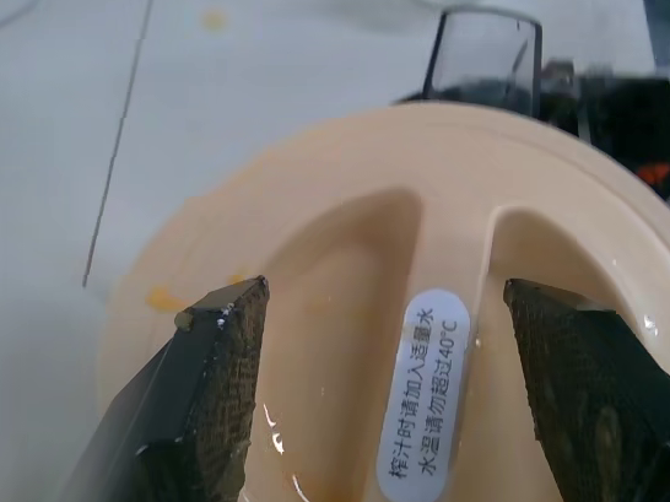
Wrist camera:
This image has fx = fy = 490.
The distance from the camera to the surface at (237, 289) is 4 inches.
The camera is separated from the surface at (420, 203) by 4 inches.
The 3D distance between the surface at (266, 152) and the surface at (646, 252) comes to 4 inches.
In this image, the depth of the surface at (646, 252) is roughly 4 inches.
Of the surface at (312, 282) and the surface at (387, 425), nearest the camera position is the surface at (387, 425).
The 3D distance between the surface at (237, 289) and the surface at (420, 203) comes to 2 inches.
